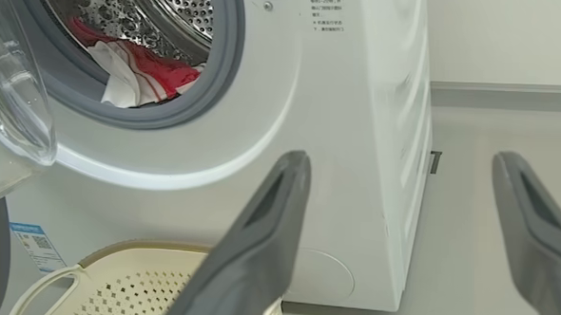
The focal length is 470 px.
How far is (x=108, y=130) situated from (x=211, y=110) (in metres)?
0.141

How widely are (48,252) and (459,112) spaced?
2.487 ft

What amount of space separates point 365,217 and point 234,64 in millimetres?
204

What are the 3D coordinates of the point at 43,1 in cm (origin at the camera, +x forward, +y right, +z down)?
(56.6, -25.7, -17.4)

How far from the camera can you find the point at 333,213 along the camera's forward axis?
50.8 cm

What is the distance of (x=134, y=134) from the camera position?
56.3 centimetres

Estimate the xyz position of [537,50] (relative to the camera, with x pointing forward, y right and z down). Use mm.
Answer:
(847, 504, -211)

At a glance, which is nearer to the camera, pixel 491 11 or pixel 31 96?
pixel 31 96

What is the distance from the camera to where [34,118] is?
394mm

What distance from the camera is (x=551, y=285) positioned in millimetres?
69

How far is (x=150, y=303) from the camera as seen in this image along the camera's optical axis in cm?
64.6

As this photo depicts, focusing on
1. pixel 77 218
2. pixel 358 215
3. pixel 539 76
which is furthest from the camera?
pixel 539 76

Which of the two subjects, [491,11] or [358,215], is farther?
[491,11]

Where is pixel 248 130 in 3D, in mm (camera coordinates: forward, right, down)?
(495, -31, -28)

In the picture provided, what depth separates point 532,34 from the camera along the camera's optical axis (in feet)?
2.739

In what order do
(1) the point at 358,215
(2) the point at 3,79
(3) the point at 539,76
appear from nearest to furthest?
(2) the point at 3,79 → (1) the point at 358,215 → (3) the point at 539,76

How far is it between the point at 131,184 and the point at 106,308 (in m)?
0.159

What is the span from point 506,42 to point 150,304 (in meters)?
0.760

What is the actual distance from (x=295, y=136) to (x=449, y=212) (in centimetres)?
36.5

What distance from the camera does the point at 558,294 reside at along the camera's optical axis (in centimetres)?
6.6

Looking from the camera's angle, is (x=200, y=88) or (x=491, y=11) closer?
(x=200, y=88)

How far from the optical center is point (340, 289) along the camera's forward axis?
57.0cm

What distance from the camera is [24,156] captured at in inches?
14.75
